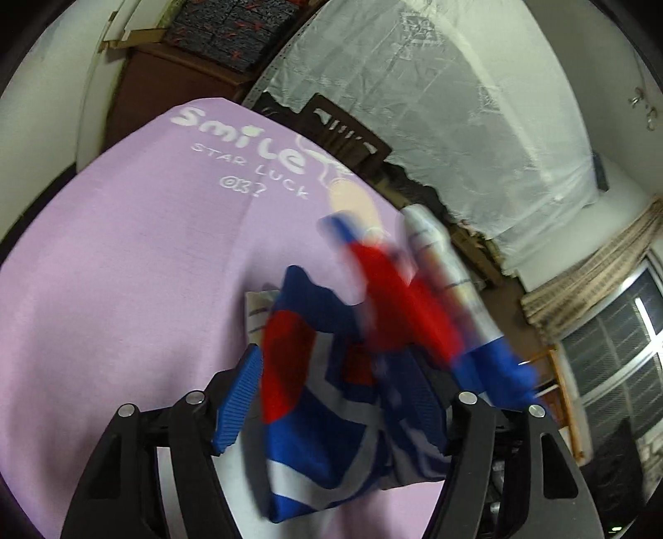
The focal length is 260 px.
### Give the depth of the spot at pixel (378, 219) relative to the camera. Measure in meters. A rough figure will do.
0.53 m.

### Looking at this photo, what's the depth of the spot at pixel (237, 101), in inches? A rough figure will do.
32 in.

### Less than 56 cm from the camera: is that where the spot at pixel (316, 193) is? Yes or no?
Yes.

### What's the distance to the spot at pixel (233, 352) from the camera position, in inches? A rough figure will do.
7 in.

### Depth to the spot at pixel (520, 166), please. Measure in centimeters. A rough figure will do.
97 cm.

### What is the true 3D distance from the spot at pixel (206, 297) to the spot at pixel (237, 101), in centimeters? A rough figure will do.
105 cm.

